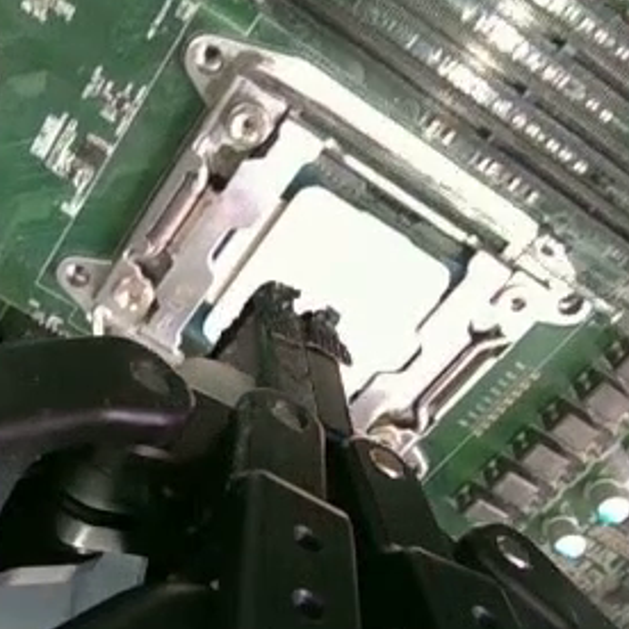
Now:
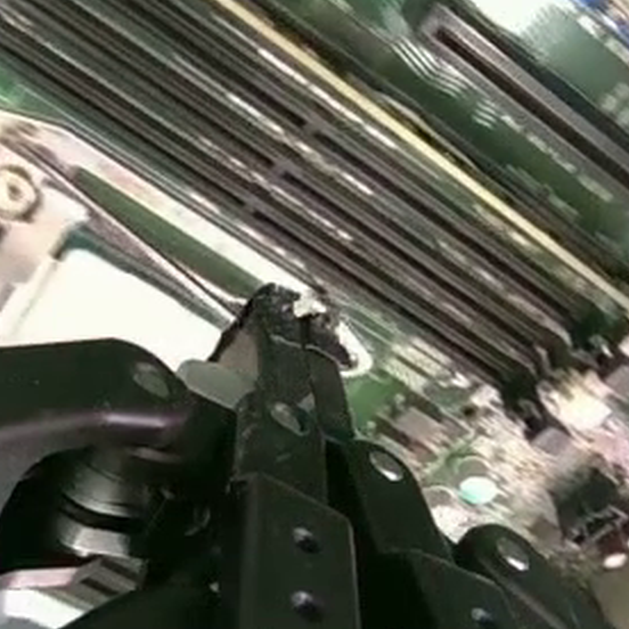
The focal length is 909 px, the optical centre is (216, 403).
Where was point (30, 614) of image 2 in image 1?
hidden
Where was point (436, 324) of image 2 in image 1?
out of view
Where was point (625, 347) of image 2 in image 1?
out of view
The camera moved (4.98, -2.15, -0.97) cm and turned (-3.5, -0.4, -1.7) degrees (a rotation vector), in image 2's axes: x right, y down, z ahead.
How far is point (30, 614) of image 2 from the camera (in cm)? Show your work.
Same point in image 1: hidden, so can't triangulate
Estimated depth ~ 26.3 cm
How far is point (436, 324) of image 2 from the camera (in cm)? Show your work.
Same point in image 1: out of view, so can't triangulate
Estimated depth ~ 19.4 cm
